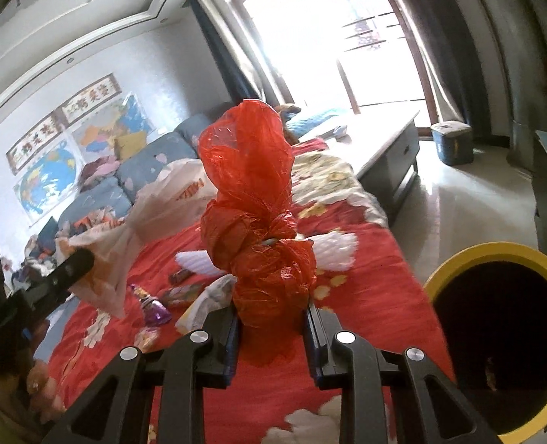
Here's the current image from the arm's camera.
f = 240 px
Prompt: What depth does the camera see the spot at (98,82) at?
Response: Somewhere near 1.972 m.

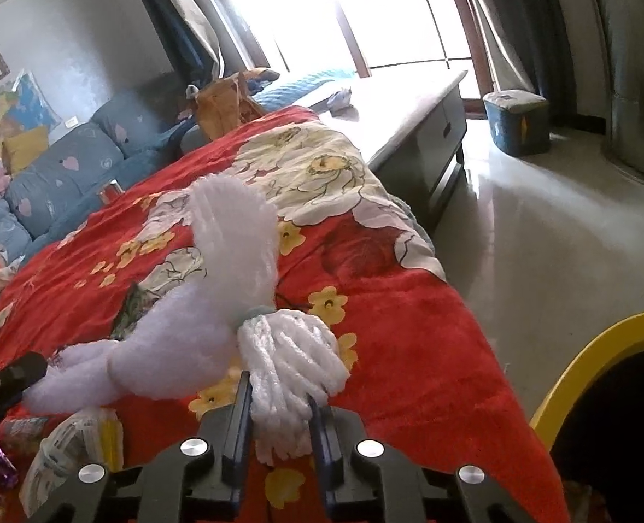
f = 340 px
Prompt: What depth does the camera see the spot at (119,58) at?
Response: Somewhere near 2.300 m.

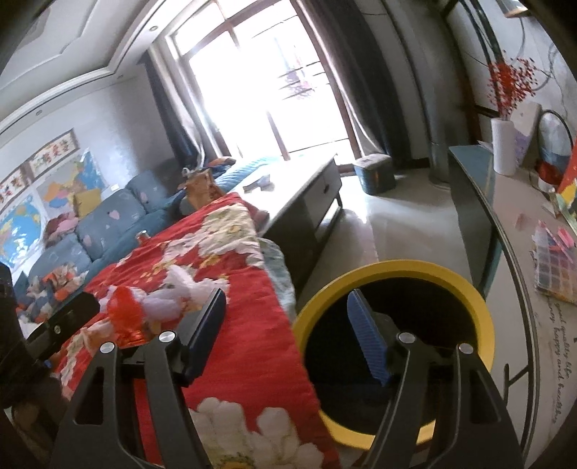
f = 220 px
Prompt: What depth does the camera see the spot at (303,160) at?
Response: Somewhere near 1.517 m.

